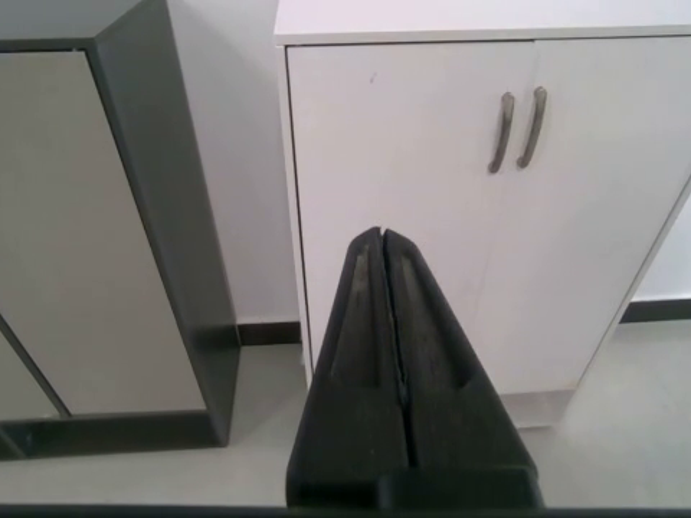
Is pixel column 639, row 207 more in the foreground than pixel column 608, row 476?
yes

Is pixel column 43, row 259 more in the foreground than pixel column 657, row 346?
yes

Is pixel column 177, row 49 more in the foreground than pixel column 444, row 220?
no

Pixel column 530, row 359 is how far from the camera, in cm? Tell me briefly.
Seen from the camera, pixel column 530, row 359 lies at a depth of 74.7 cm.

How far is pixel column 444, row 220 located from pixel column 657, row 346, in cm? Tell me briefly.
The straight-line distance between pixel column 444, row 220 and pixel column 657, row 346 is 78.1 cm.

